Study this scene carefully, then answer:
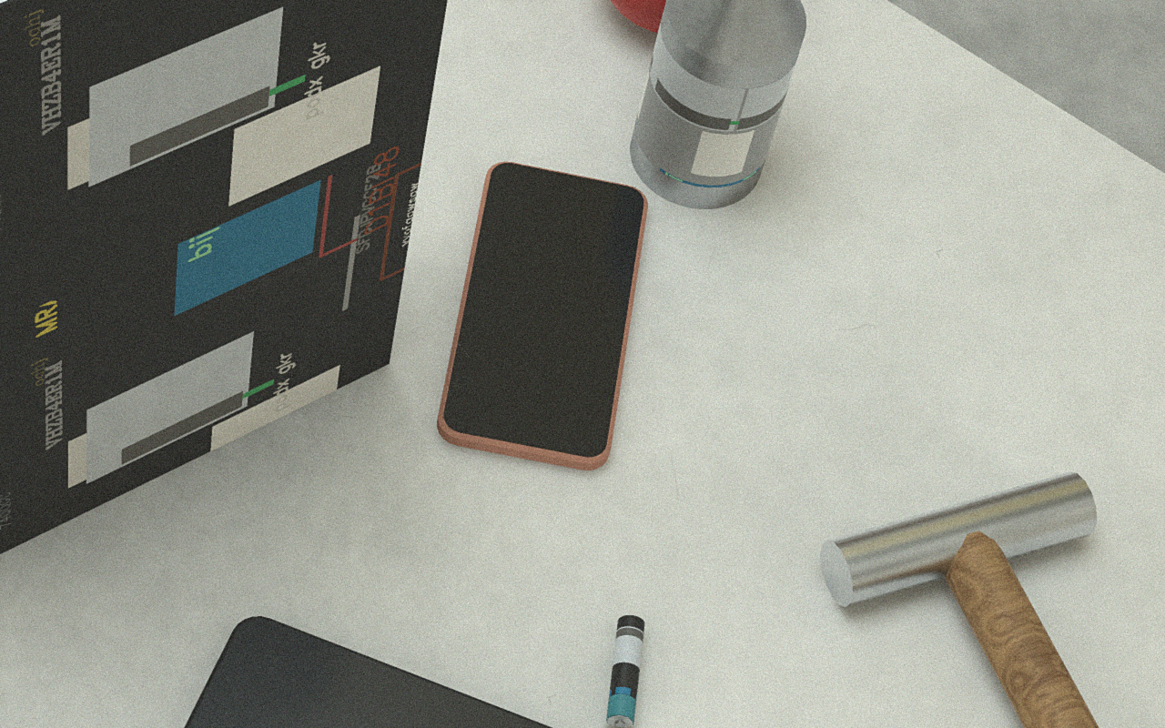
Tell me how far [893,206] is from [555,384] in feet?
0.619

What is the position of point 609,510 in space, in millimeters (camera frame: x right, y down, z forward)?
(11, 58, 1112)

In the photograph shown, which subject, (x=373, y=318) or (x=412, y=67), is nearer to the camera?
(x=412, y=67)

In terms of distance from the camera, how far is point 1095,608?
1120mm

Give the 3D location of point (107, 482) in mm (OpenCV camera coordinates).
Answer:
(-180, 45, 1069)

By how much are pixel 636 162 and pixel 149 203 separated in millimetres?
318

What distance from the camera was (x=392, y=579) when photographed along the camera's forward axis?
108.0 cm

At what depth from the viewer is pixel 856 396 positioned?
116.3cm

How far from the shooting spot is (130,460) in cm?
106.7

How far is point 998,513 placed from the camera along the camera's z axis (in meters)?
1.107

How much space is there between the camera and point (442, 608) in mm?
1075

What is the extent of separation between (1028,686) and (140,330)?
359 millimetres

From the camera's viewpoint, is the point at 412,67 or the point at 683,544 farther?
the point at 683,544

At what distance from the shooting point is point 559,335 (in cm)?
114.8

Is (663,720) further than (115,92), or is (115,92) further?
(663,720)

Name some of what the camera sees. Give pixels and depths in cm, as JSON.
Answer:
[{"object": "phone", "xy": [544, 317], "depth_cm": 115.2}]

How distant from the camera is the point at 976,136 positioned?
1.255m

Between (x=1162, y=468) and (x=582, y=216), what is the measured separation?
0.862 feet
